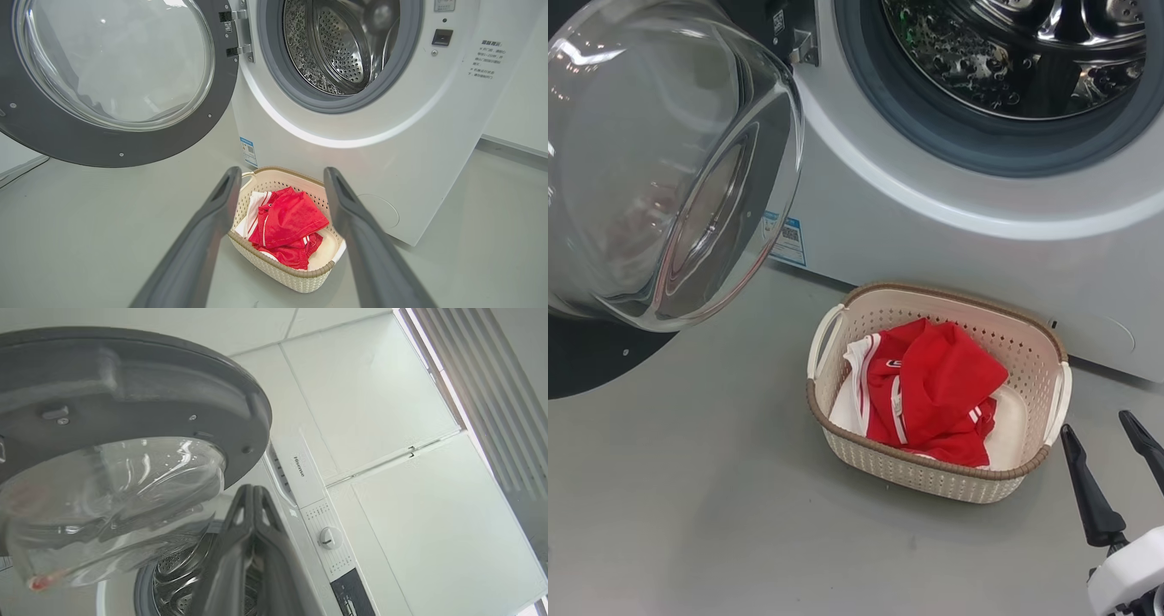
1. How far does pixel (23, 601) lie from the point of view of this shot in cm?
The distance between the lens and pixel (23, 601) is 47.6cm.
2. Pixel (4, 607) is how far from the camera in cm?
From the viewpoint of this photo, pixel (4, 607) is 46.6cm away.
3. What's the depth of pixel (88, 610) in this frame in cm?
Measured from the camera, pixel (88, 610) is 49.2cm away.
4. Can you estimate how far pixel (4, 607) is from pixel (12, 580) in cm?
As the crow flies, pixel (12, 580) to pixel (4, 607) is 5.7cm.
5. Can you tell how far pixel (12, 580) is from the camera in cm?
Pixel (12, 580) sits 49.0cm from the camera.
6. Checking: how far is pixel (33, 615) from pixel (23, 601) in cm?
Pixel (33, 615) and pixel (23, 601) are 3.9cm apart.
